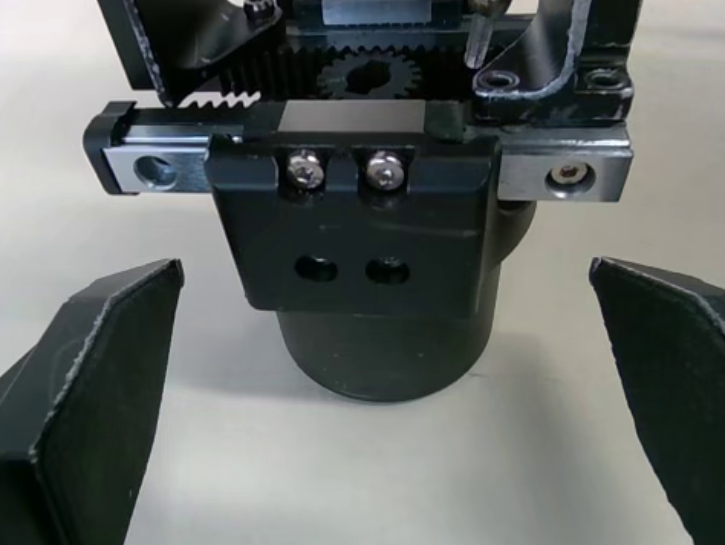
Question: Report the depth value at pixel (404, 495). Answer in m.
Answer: 0.106 m.

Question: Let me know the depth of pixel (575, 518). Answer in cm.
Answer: 9.9 cm.

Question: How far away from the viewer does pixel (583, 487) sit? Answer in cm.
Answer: 10.2 cm.

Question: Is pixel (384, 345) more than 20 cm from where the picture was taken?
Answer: No.

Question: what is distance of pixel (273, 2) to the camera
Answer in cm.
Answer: 10.0 cm.

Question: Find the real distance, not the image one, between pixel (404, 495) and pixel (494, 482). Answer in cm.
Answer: 1.5 cm.

